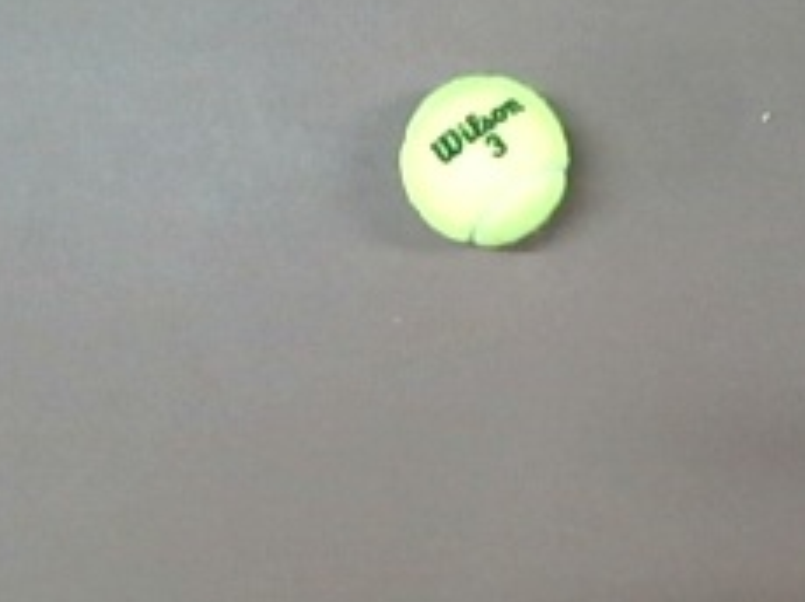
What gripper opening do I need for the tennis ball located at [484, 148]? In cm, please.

6.6 cm.

